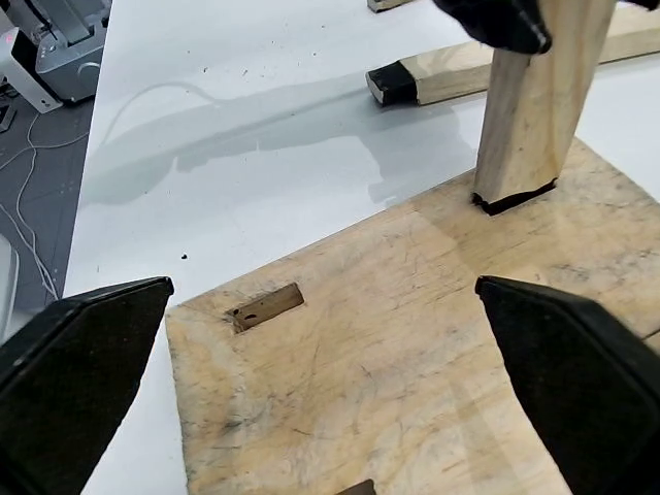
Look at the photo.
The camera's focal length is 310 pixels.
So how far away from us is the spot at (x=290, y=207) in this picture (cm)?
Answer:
21.7 cm, roughly.
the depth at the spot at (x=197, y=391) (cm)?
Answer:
It's 14.5 cm away.
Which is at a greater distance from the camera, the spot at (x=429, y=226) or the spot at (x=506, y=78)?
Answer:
The spot at (x=429, y=226) is deeper.
